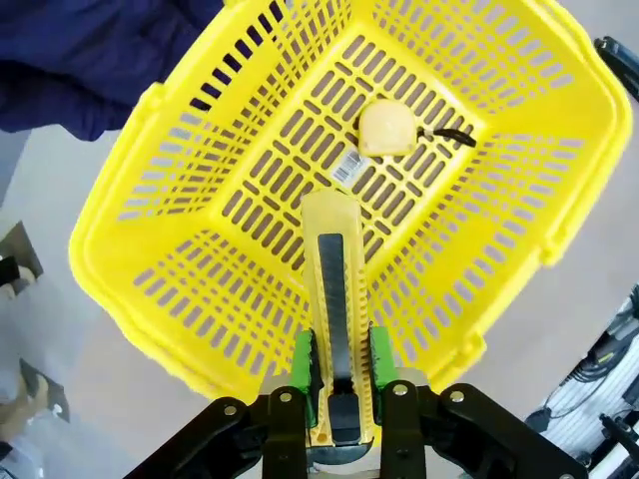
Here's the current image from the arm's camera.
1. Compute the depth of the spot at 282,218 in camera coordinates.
38.5 centimetres
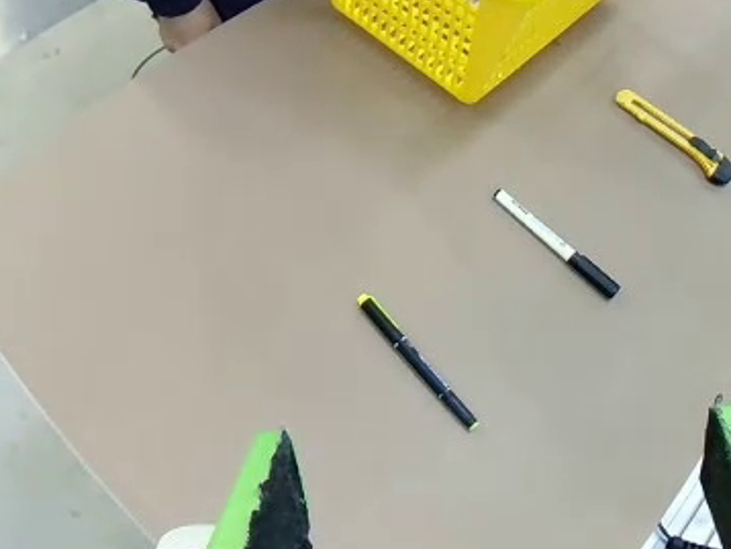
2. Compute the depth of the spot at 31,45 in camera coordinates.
182.0 centimetres
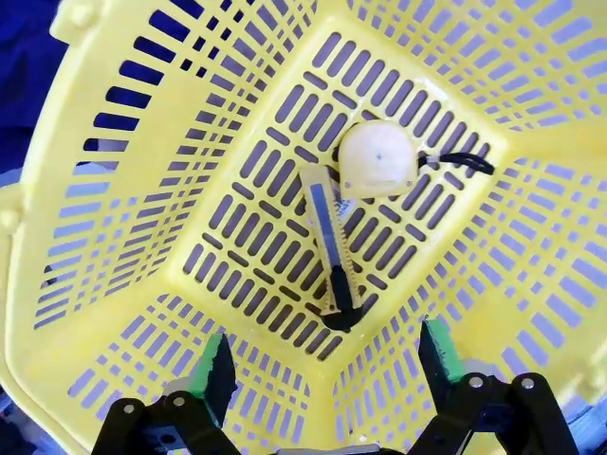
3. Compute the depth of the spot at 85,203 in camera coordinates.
14.5 centimetres
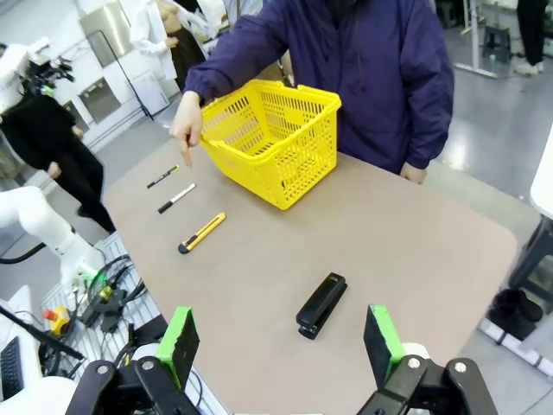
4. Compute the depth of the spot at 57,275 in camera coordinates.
229.1 centimetres
